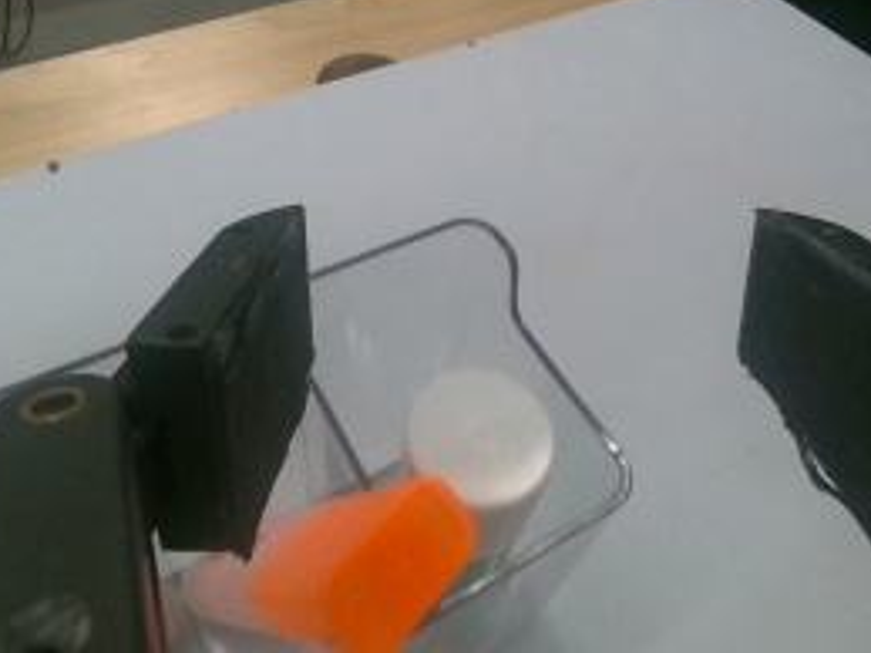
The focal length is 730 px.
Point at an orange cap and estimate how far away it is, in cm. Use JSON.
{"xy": [371, 560], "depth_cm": 9.4}
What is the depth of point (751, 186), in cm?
32.3
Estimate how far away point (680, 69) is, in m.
0.38
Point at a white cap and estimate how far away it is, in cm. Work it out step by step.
Location: (475, 435)
Edge pixels: (434, 381), (529, 508)
Size in the image = sqrt((529 - 434)**2 + (508 - 381)**2) = 159 px
True size ~ 2.7 cm
Depth = focal length * true size / size in the image = 730 * 2.7 / 159 = 12.4 cm
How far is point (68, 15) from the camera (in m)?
1.46
